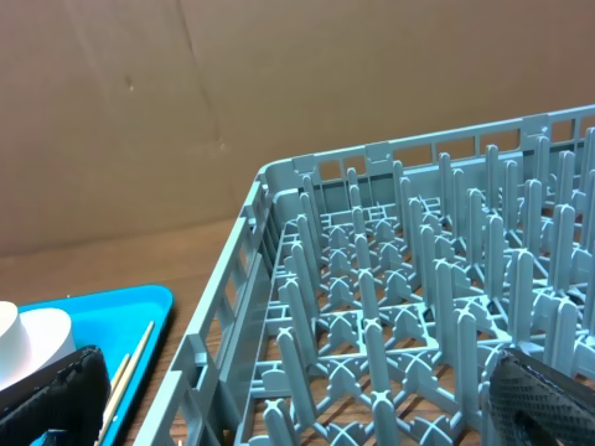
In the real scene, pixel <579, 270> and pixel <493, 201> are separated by 14cm, point to point.
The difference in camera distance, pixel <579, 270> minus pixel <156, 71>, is -21cm.
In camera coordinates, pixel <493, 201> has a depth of 46cm.
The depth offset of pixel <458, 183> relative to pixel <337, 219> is -7cm.
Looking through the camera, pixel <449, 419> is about 26cm away.
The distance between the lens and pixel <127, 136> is 59cm.
